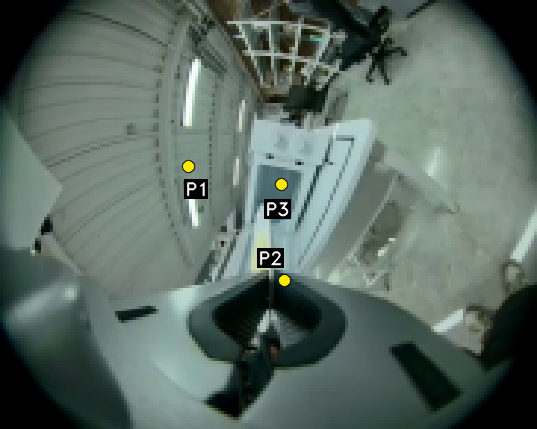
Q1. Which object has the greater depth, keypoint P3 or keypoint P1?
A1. keypoint P1

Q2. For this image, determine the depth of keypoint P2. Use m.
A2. 0.09 m

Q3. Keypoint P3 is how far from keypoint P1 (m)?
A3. 2.84 m

